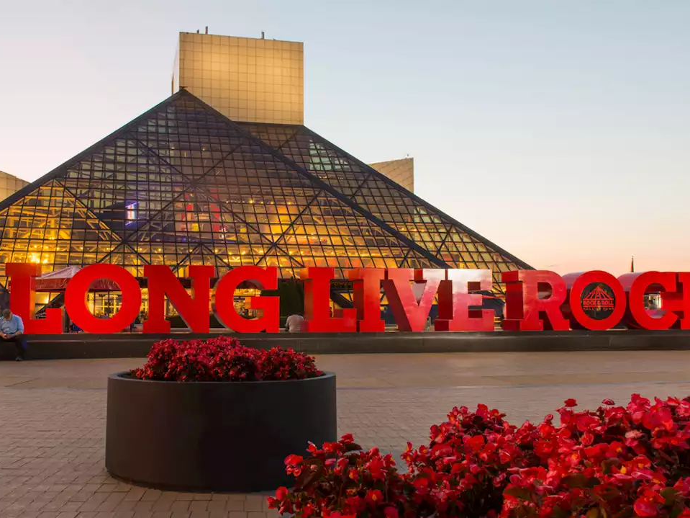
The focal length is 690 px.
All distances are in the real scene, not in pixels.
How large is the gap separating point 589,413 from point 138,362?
15490 millimetres

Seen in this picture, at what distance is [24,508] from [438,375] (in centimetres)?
1023

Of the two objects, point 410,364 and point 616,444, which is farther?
point 410,364

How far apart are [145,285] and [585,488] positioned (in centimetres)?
3411

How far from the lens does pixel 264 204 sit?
1700 inches

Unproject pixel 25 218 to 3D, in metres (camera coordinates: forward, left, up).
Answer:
(38.28, 18.11, 2.29)

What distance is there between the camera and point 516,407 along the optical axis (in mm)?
9511

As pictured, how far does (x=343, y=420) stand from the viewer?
27.9 feet

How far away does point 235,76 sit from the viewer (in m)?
60.9

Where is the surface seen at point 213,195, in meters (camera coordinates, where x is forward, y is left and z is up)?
(42.73, 8.21, 3.95)

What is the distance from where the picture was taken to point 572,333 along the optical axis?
22.6 meters

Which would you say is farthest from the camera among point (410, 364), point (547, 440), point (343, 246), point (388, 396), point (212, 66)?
point (212, 66)

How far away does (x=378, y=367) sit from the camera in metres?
16.1

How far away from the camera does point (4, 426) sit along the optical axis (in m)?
7.95

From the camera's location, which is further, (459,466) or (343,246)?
(343,246)

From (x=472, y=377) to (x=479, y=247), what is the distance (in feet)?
106

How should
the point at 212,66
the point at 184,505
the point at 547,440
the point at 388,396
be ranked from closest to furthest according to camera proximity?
the point at 547,440
the point at 184,505
the point at 388,396
the point at 212,66

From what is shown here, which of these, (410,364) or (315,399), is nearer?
(315,399)

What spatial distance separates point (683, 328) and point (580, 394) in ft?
47.3

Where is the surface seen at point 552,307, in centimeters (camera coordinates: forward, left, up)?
(2246, -657, -153)

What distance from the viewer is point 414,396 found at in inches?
423

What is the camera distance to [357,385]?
1231cm

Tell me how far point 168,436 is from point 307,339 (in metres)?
15.1
